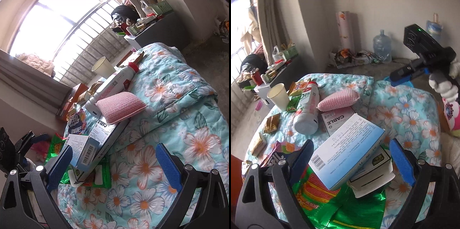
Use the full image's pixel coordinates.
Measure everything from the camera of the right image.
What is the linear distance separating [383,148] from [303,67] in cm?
132.1

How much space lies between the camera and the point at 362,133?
6.88 inches

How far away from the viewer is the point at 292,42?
1.03 m

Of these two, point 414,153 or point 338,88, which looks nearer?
point 414,153

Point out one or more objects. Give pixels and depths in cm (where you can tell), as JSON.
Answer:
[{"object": "cream box", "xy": [372, 181], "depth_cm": 15.5}, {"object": "big green foil bag", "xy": [344, 208]}]

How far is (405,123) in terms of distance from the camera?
25.5 centimetres

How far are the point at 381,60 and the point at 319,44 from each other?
0.89 m

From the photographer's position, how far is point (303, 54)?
1.16 m

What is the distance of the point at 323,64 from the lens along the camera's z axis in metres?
1.40

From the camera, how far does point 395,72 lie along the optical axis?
6.29 inches

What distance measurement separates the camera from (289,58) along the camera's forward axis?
3.237ft

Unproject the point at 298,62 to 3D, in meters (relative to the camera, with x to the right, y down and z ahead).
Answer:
(-0.554, -0.592, 1.065)

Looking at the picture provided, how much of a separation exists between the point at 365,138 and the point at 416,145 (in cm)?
15.3

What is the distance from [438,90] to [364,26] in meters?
1.59

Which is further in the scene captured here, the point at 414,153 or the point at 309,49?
the point at 309,49

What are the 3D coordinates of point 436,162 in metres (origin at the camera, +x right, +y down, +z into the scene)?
(0.211, 0.116, 0.169)

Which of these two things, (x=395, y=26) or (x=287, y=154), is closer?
(x=287, y=154)

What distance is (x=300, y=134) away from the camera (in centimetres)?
27.9
